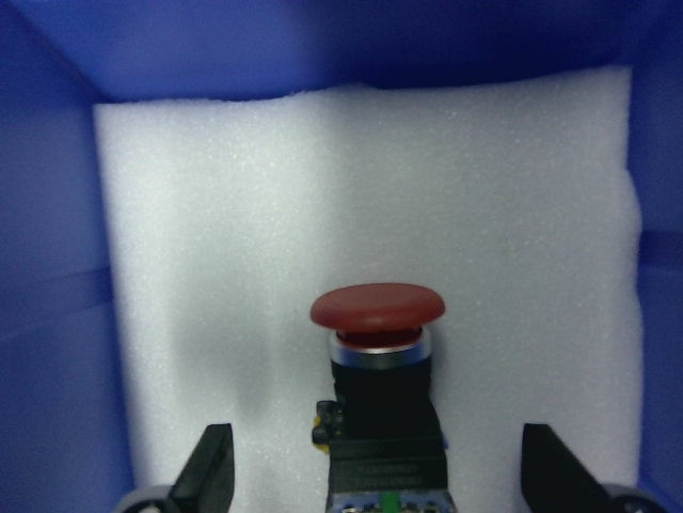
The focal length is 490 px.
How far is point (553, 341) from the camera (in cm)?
16.2
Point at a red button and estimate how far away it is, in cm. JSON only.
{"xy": [376, 307], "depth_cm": 13.2}
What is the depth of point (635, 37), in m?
0.14
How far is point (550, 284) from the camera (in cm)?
16.1
